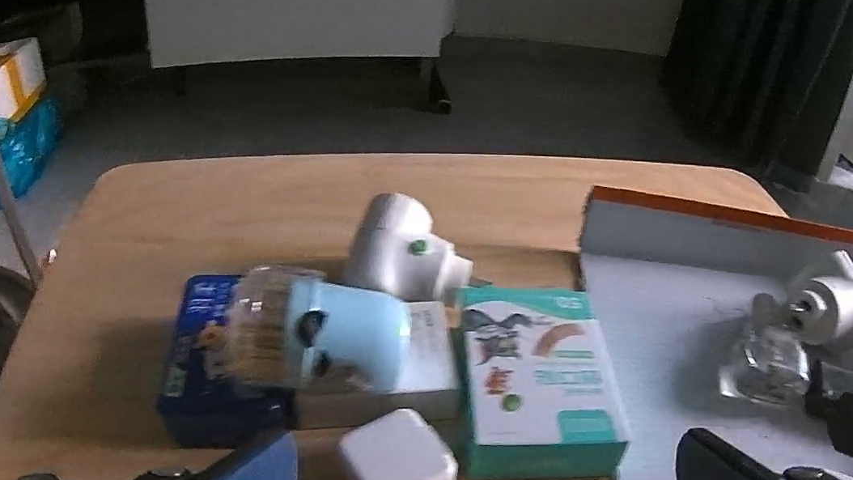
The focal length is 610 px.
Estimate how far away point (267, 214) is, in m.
0.376
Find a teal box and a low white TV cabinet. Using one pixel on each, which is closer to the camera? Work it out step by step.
Teal box: pixel (540, 384), depth ≈ 26.3 cm
Low white TV cabinet: pixel (297, 4), depth ≈ 97.5 cm
Compare the depths: 26.3 < 97.5
Answer: teal box
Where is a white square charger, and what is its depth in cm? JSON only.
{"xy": [398, 477], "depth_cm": 22.2}
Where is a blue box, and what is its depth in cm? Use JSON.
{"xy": [208, 360], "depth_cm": 24.4}
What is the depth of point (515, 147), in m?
1.236
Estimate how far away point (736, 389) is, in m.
0.307
